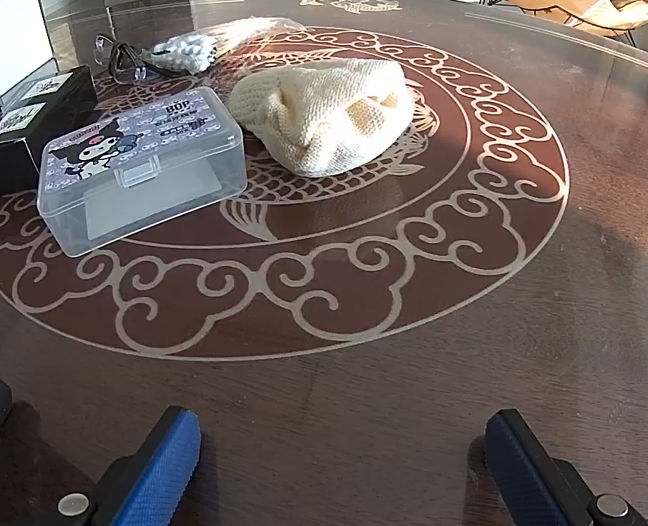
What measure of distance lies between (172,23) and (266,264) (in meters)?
0.391

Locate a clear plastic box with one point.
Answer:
(142,169)

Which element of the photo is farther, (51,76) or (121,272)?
(51,76)

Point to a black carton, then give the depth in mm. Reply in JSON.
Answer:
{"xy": [28, 122], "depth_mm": 197}

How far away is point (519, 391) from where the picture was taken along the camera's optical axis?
0.124 m

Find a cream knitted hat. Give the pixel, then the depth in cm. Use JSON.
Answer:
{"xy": [332, 115], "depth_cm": 16.0}

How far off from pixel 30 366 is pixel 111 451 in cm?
5.2

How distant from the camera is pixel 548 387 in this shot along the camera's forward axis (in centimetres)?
12.4

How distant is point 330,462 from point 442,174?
14.0 cm

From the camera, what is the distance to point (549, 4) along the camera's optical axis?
1.278 metres

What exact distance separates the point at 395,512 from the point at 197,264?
4.41 inches

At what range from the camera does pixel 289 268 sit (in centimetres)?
16.0

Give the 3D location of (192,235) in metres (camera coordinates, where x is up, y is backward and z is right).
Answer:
(0.012, -0.175, -0.054)

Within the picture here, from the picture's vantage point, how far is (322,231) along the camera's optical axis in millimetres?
173

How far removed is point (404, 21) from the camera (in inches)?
14.72

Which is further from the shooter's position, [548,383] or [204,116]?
[204,116]

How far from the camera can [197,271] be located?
0.161m

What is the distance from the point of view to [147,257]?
0.167m

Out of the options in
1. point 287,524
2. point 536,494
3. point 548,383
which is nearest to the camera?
point 536,494

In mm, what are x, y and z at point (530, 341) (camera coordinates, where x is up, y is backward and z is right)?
(-26, -136, 70)
